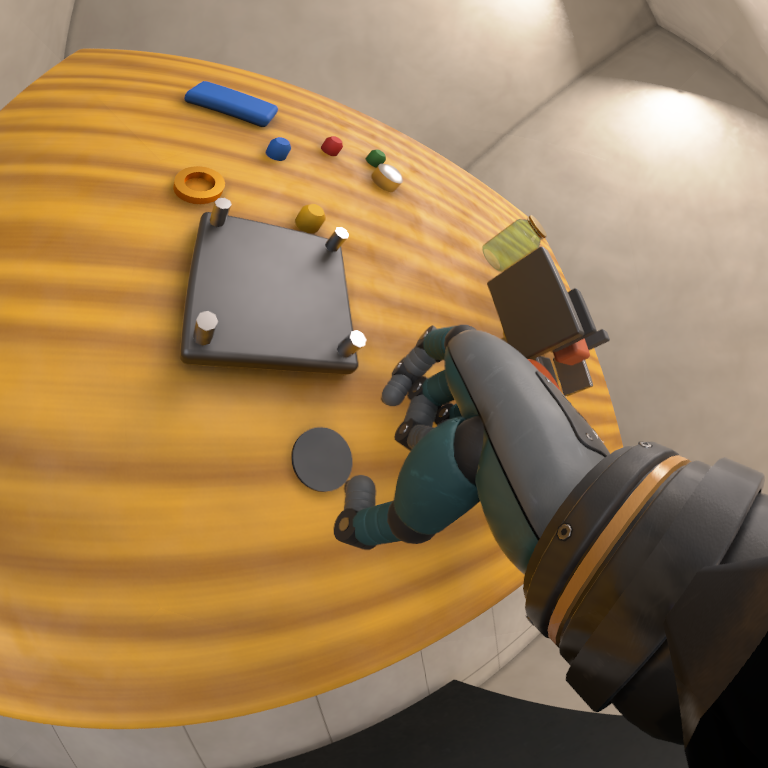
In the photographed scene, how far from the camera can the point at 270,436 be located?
0.22 metres

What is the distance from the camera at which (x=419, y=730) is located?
0.65 meters

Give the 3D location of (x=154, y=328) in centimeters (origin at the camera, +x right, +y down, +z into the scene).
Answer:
(-16.2, -3.9, 19.3)

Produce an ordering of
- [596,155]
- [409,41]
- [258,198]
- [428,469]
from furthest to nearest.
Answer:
[596,155]
[409,41]
[258,198]
[428,469]

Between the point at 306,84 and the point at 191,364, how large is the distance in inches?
90.89

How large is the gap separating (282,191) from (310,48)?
203.1 centimetres

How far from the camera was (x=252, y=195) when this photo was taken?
0.28 m

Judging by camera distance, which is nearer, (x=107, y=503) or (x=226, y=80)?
(x=107, y=503)

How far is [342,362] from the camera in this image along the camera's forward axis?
0.844ft

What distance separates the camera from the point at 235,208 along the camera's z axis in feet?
0.87

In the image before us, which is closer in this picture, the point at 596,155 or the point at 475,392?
the point at 475,392

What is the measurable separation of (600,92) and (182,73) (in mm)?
2596

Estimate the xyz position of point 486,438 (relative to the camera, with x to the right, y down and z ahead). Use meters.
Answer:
(0.029, 0.016, 0.091)

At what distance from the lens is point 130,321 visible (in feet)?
0.60

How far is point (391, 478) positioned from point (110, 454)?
0.21 metres

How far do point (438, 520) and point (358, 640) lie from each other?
0.17 m

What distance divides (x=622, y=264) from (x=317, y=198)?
1.84 meters

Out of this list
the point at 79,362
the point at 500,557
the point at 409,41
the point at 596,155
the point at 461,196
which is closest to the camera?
the point at 79,362

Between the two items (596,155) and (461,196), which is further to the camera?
(596,155)

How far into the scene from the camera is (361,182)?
401 mm

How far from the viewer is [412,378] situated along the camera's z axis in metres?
0.20

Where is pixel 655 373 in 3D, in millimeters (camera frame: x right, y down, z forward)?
(1396, -54, 1304)

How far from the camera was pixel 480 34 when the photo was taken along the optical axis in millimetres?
1178
